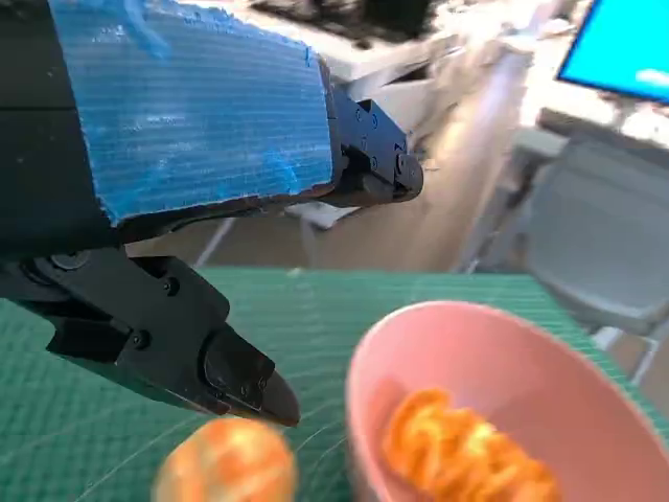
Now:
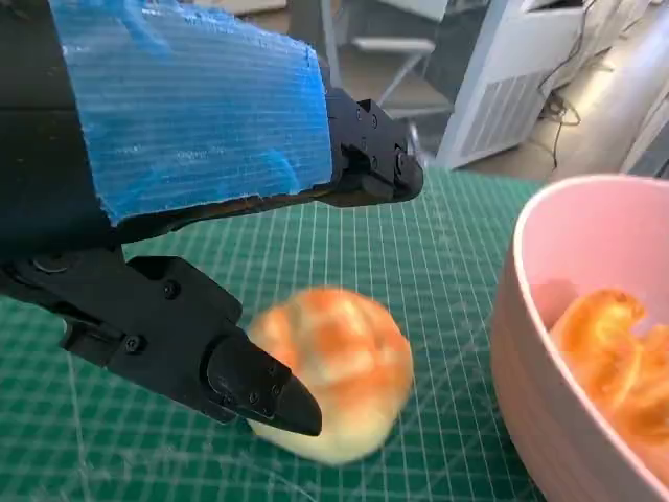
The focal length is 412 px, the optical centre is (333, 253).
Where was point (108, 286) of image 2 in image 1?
on the gripper
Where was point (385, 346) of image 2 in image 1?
[271, 465]
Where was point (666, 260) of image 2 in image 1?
[465, 353]
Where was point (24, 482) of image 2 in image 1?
out of view
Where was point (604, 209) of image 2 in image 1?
[419, 328]
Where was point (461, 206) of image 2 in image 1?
[332, 304]
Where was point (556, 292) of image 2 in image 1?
[394, 390]
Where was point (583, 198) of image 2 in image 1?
[402, 326]
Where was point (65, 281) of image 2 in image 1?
on the gripper
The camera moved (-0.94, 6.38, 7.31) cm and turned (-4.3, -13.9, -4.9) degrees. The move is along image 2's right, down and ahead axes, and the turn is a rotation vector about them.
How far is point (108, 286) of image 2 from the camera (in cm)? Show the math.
In image 1: it moves with the camera, so can't triangulate
Depth by eye ~ 6.9 cm
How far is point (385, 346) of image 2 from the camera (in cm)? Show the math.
In image 1: (271, 465)
Lens distortion: small
Without the rotation = (271, 465) rotated by (4.3, 13.9, 4.9) degrees = (356, 424)
Shift in y = 424 - 346 = 78 px
Pixels from centre = 424 - 253 = 171 px
Depth = (focal length * move down - pixels from centre * move ahead) / shift = (412 * 6.38 - 171 * 7.31) / 78 = (2628.56 - 1250.01) / 78 = 1378.55 / 78 = 17.7 cm
